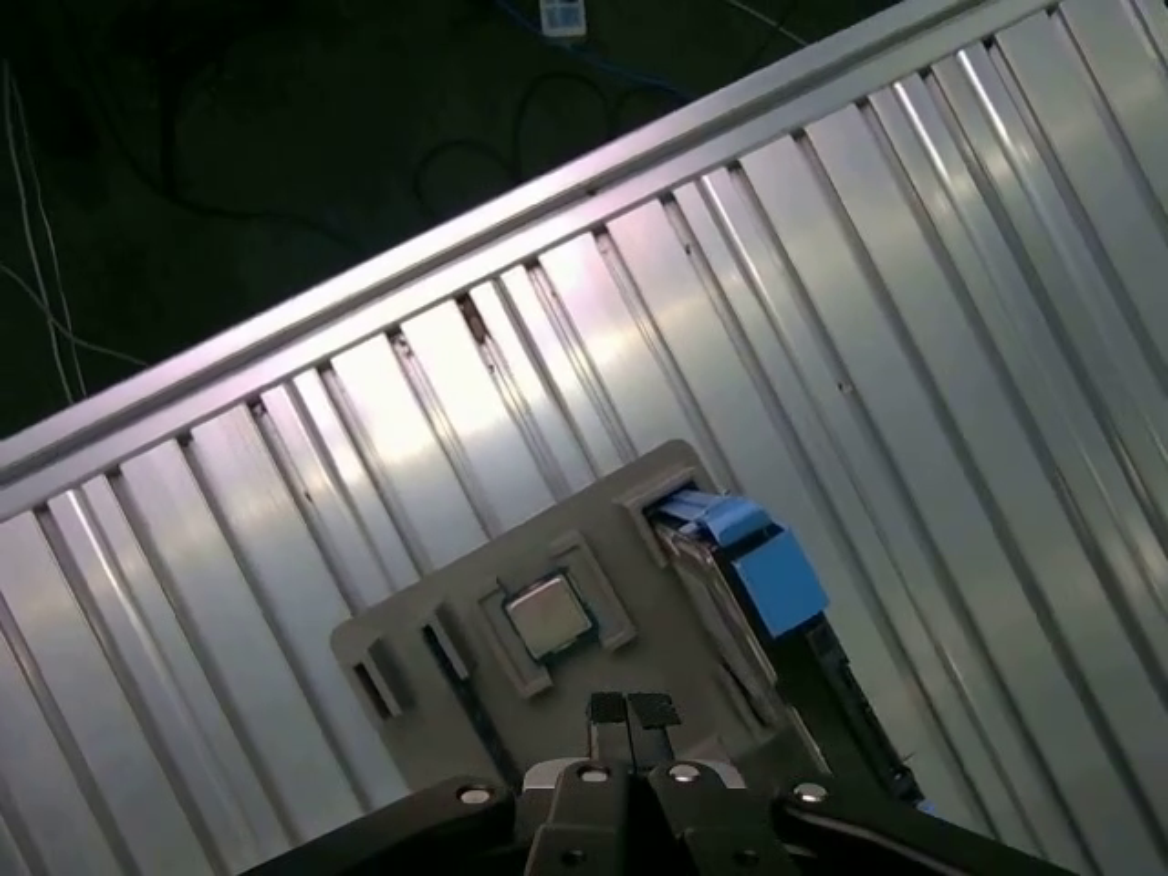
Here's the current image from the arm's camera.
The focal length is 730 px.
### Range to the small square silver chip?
35.1 centimeters

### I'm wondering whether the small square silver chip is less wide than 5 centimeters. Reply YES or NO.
YES

